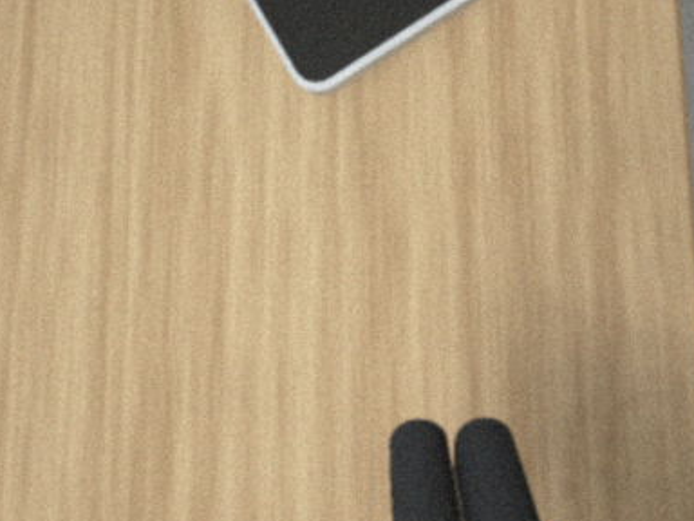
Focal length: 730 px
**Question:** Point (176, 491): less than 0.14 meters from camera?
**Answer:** No.

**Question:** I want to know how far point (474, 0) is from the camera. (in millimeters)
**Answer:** 233 millimeters.

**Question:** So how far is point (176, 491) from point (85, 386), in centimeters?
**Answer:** 4.8 centimeters.

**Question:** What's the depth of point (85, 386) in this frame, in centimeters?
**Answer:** 25.1 centimeters.

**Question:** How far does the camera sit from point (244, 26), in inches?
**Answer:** 10.0 inches.

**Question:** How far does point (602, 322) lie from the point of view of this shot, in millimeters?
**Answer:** 212 millimeters.

